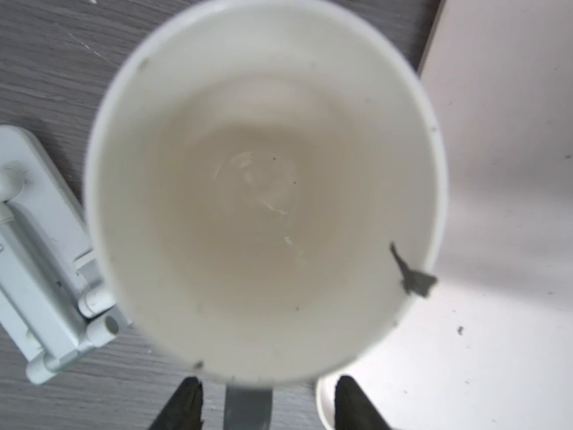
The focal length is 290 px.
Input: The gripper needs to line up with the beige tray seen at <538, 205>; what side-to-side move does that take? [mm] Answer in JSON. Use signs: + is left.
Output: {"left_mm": -169}
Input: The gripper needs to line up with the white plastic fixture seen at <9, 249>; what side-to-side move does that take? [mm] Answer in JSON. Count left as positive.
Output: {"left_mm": 117}
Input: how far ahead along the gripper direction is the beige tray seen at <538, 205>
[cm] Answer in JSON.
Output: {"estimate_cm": 10.2}
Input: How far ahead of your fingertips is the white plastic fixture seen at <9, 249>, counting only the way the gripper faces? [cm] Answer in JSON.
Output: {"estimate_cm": 5.6}
